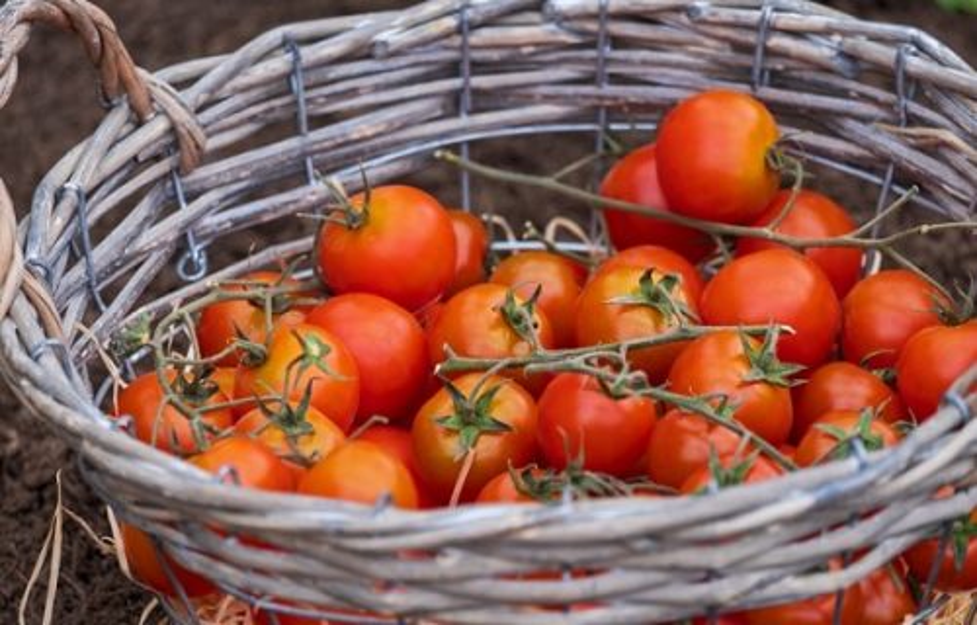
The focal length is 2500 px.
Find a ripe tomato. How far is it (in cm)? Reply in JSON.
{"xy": [391, 247], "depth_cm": 91.8}
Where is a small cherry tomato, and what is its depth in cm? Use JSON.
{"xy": [718, 157], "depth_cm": 93.6}
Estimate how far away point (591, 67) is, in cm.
100.9
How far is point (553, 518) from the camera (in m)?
0.734
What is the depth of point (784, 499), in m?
0.741
